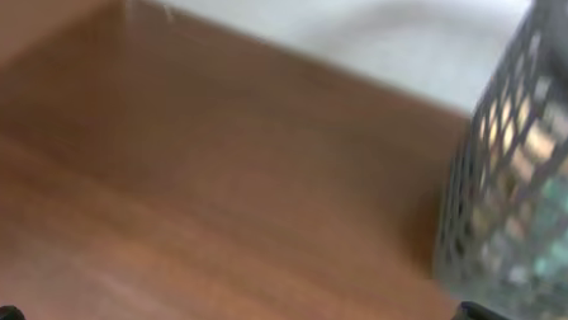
Compute the depth of the surface at [332, 277] in camera coordinates. Answer: ~43.9 centimeters
From where this photo was taken, how far away is the surface at [226, 137]? Answer: ~55.9 centimeters
Which lies at a shorter distance from the camera: the surface at [434, 53] or the surface at [142, 257]? Answer: The surface at [142, 257]
Give me the range from the camera to the surface at [13, 281]. Answer: ~36.1 centimeters
